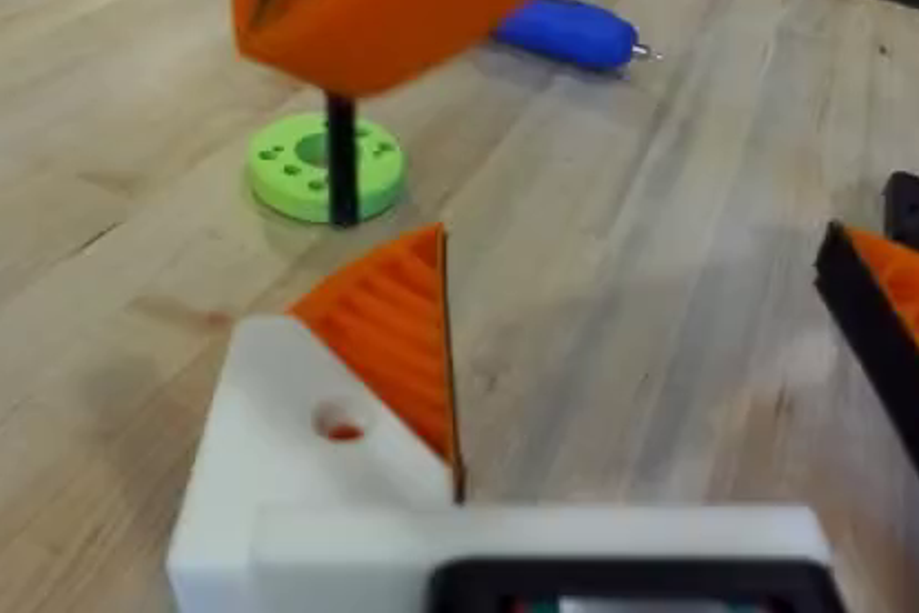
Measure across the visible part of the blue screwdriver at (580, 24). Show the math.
Real size ≈ 4.6 cm
Opposite edges: (570, 62), (587, 2)
Size in the image = √((587 - 570)² + (62 - 2)²) = 62 px
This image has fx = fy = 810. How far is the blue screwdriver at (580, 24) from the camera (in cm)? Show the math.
Distance from the camera = focal length · real size / size in the image = 810 · 4.6 / 62 = 60.1 cm
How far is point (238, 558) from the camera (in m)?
0.13
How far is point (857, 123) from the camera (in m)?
0.63
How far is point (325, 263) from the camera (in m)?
0.42
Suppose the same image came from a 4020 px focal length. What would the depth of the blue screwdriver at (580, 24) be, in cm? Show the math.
Distance from the camera = focal length · real size / size in the image = 4020 · 4.6 / 62 = 298.3 cm
